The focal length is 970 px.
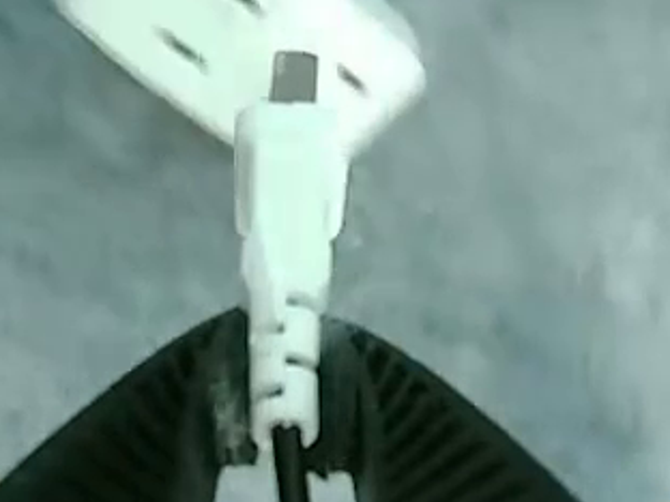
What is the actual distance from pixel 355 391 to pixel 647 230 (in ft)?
0.29

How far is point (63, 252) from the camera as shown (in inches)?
7.01

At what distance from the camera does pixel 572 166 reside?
0.567 feet

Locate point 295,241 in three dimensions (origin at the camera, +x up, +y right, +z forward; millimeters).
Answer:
(1, -5, 125)

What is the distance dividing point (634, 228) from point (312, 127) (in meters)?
0.08

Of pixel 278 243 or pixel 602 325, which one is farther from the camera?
pixel 602 325

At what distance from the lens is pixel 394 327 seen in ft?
0.64

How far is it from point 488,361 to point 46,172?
9.5cm

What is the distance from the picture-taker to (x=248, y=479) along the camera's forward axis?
0.712 ft

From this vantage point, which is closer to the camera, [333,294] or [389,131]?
[389,131]

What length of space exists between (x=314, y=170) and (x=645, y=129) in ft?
0.24

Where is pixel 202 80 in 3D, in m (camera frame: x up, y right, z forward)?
(0.025, -0.019, 0.139)

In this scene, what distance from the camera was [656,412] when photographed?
21.3cm

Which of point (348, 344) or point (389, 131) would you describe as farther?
point (389, 131)

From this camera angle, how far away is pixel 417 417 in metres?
0.11

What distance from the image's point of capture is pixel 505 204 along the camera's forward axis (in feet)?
0.58

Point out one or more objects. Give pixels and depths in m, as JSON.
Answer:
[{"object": "white two-prong plug", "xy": [290, 189], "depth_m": 0.126}, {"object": "white outlet socket", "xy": [232, 16], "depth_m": 0.134}]

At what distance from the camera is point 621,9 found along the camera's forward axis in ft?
0.51
